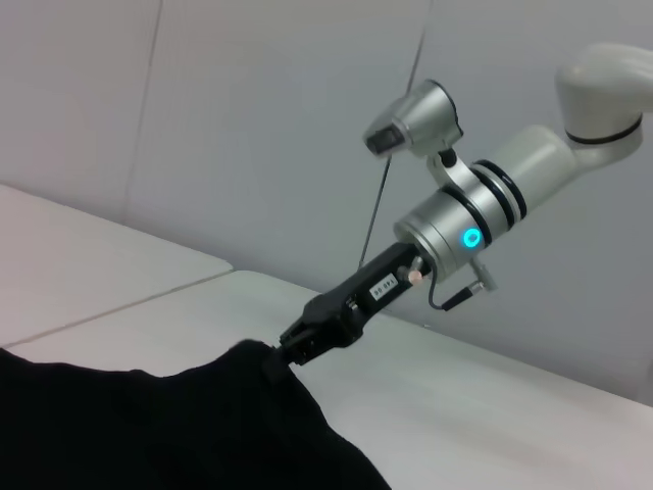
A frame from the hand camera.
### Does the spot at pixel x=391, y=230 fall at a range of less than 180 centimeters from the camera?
Yes

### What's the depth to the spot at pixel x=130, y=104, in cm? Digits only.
89.3

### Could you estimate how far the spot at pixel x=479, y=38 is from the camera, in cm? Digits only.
75.3

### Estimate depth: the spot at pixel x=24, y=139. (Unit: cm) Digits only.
95.0

